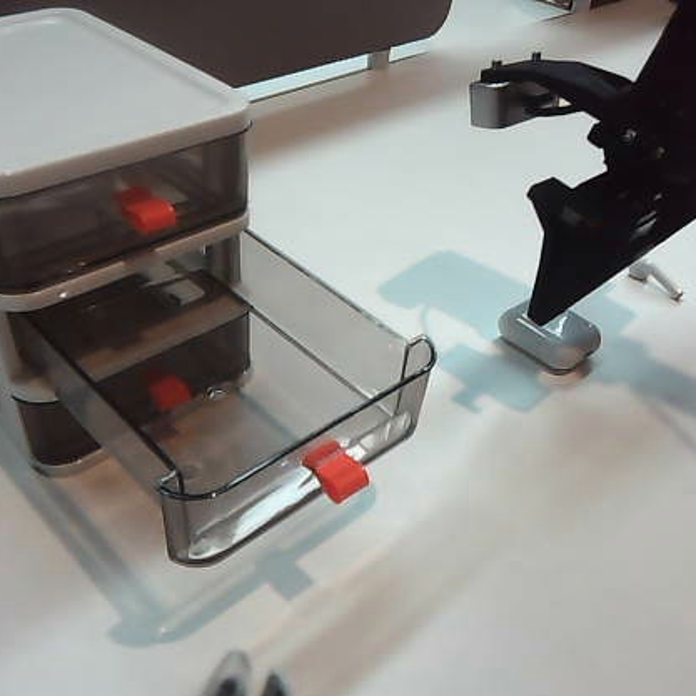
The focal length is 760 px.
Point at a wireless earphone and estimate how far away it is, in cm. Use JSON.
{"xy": [658, 277], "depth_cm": 52.9}
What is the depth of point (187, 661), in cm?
30.5
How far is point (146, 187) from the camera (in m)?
0.317
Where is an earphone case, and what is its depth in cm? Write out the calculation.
Pixel: (546, 339)
Edges: (511, 308), (588, 358)
Size in the image = √((588 - 511)² + (358 - 308)²) = 92 px
True size ≈ 5.5 cm
Depth = focal length · true size / size in the image = 760 · 5.5 / 92 = 45.4 cm
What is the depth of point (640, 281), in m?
0.537
